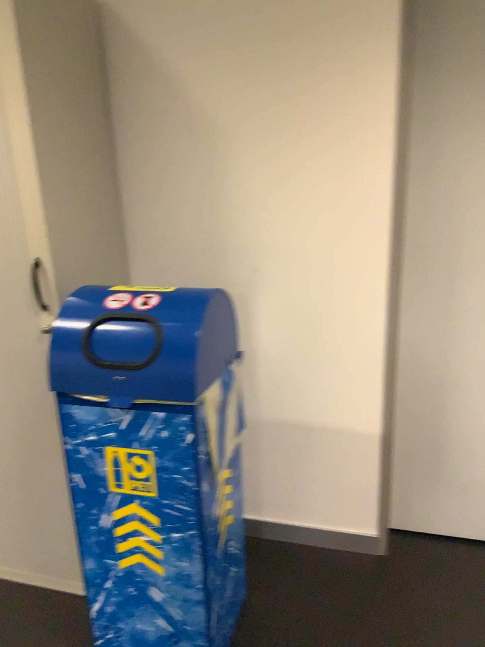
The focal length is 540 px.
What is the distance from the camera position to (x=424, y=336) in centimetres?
183

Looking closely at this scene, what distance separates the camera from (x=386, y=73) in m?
1.51

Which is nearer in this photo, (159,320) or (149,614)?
(159,320)

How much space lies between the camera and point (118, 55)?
1697 millimetres

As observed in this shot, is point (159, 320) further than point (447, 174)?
No

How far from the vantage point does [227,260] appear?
179 centimetres

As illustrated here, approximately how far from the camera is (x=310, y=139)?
1.61 m

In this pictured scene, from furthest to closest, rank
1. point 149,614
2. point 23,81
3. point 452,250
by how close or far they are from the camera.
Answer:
point 452,250 > point 149,614 > point 23,81

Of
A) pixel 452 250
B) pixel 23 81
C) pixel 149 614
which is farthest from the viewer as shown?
pixel 452 250

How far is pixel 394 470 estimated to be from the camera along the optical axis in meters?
2.01

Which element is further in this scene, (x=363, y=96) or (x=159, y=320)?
(x=363, y=96)

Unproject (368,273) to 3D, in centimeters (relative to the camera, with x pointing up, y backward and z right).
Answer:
(14, -169, 40)

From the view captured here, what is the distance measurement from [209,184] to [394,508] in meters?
1.39

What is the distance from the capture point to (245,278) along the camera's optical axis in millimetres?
1799

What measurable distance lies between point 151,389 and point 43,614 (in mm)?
1055

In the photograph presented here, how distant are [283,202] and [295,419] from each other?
76 cm

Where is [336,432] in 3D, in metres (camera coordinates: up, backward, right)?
(-0.41, -1.88, 0.33)

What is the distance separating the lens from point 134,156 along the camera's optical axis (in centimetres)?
178

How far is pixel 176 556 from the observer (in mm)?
1378

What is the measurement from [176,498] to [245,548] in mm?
803

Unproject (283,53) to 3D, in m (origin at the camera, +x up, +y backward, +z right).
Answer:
(0.76, -1.56, 0.12)

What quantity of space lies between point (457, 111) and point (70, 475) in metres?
1.52

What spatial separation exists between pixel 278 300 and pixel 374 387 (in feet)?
1.41
